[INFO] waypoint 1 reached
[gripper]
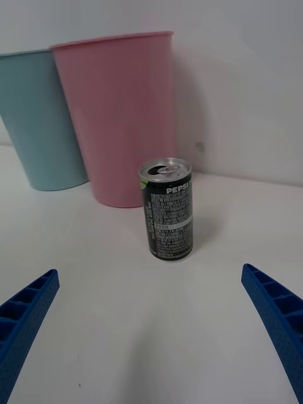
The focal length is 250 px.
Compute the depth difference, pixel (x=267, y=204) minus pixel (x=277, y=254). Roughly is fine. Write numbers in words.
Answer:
three inches
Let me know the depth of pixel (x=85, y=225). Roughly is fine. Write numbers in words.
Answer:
fourteen inches
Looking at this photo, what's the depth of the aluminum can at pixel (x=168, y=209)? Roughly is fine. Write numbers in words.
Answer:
ten inches
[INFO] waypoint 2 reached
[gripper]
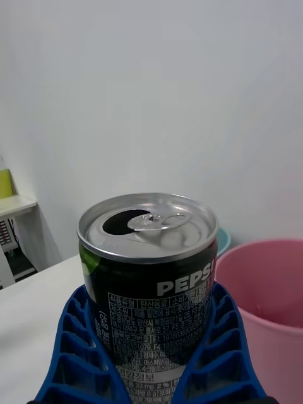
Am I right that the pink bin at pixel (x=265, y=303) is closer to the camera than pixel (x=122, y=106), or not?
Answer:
yep
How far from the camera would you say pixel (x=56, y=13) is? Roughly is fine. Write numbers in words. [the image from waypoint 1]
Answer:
seventeen inches
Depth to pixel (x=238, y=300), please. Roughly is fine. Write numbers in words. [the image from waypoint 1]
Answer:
nine inches
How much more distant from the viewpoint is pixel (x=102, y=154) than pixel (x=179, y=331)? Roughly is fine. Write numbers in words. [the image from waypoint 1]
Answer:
five inches
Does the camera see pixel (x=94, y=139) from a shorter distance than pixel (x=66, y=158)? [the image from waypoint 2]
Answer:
yep
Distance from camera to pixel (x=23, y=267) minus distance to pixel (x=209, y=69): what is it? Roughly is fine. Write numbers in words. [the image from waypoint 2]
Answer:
eighty-six inches
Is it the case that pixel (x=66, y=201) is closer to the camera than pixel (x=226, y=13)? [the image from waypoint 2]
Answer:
nope
